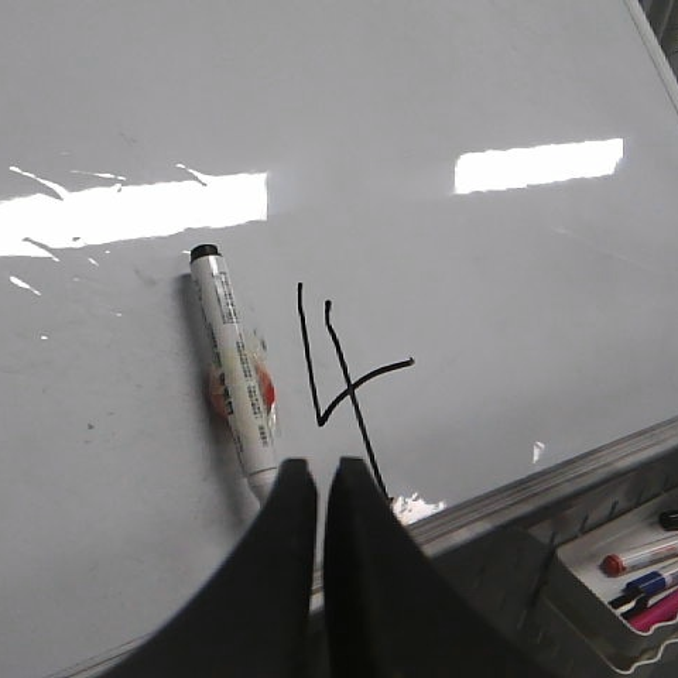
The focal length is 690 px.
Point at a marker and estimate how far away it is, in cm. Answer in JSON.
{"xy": [245, 406], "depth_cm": 30.0}
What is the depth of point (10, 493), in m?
0.27
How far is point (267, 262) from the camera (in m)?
0.35
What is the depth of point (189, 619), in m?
0.07
